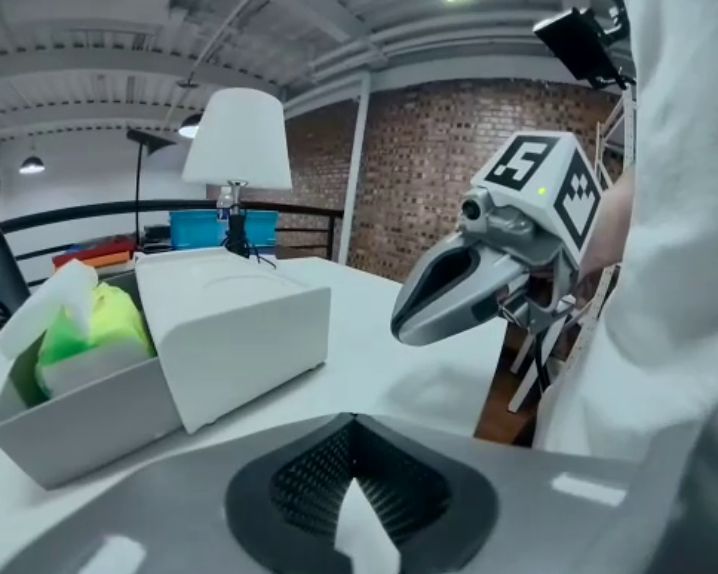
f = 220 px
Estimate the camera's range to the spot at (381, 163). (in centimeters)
223.5 cm
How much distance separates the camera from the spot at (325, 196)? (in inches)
108.7 in
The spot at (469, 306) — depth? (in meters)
0.145 m
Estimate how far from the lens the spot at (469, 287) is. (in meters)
0.149 m
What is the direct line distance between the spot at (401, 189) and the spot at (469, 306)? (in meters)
2.283 m
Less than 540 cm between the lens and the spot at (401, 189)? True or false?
true
